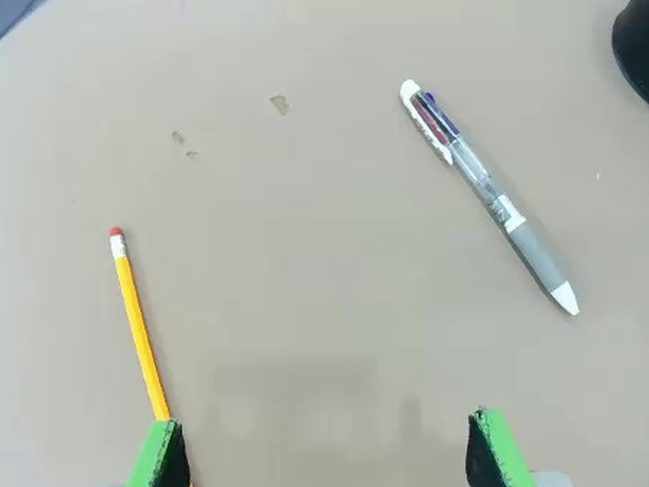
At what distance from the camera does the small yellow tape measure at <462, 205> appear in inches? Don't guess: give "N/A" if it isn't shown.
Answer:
N/A
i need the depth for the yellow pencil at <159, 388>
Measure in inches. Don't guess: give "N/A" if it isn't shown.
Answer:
Depth: 9.8 inches.
